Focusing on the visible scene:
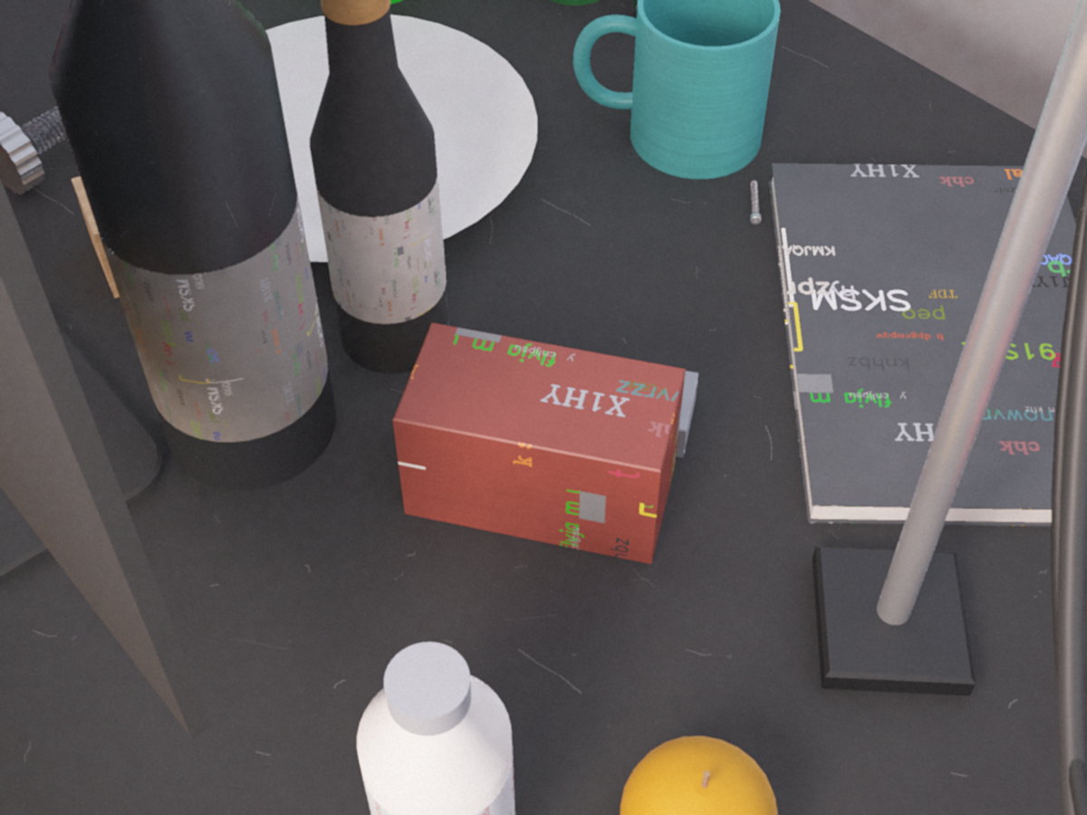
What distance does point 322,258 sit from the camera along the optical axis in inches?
31.66

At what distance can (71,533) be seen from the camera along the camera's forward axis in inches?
18.95

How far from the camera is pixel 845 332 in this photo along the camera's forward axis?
782mm

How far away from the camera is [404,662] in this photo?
51.2cm

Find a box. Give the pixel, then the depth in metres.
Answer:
(539, 441), 0.659 metres

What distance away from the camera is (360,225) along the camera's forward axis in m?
0.70

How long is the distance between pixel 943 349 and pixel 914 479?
0.09 metres

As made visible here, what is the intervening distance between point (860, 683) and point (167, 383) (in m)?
0.35

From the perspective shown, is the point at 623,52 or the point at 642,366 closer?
the point at 642,366

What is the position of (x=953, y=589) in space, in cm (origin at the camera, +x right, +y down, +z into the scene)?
(19.1, 8.5, 68.0)

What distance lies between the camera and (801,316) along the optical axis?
0.79 meters

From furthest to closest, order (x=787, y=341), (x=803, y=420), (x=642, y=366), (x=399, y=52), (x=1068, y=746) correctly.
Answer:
(x=399, y=52) → (x=787, y=341) → (x=803, y=420) → (x=642, y=366) → (x=1068, y=746)

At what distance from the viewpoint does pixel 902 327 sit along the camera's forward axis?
784mm

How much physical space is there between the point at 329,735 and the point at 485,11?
1.768 feet

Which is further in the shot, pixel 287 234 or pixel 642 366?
pixel 642 366

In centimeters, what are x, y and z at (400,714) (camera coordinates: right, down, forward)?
(-4.9, 10.5, 50.1)

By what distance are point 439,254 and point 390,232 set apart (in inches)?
1.81

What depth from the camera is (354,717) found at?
656 mm

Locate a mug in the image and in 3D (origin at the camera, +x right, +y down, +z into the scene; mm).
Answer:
(690, 84), at (84, -184, 828)
